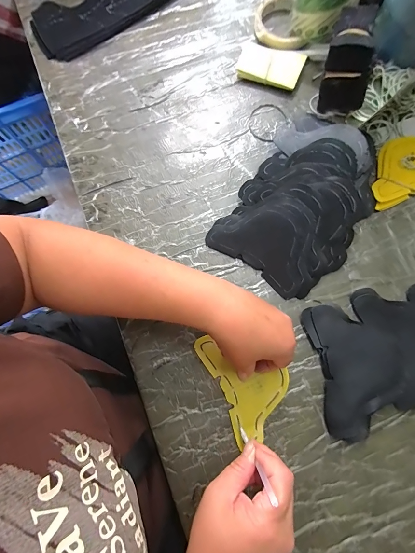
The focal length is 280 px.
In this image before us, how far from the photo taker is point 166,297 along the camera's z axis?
26.2 cm

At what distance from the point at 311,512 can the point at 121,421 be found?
231 mm

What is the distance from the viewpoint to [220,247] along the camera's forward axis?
1.220 feet

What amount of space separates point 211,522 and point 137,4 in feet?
2.253

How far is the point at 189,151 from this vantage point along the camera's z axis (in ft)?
1.345

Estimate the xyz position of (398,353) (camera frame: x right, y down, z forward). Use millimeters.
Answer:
(225, 91, 331)

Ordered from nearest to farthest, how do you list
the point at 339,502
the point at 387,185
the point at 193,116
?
the point at 339,502
the point at 387,185
the point at 193,116

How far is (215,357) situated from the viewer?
343 mm

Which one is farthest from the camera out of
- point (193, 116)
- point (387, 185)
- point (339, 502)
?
point (193, 116)

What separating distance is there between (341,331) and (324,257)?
0.093 meters

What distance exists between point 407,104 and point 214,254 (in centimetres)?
36.4

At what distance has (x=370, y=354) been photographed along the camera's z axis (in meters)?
0.332

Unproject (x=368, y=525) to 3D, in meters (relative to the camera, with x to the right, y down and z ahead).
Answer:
(0.174, 0.268, 0.303)

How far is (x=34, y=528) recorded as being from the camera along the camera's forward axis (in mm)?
176

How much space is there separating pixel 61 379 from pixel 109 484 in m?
0.092

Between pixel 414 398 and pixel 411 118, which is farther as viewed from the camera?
pixel 411 118

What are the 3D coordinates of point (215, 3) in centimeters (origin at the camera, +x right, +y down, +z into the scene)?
(1.4, -45.4, 46.8)

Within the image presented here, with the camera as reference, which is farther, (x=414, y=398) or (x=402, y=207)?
(x=402, y=207)

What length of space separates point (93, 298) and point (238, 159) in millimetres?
282

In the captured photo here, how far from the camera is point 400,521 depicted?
30.3 centimetres

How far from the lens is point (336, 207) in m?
0.343

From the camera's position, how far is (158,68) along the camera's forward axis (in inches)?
17.35
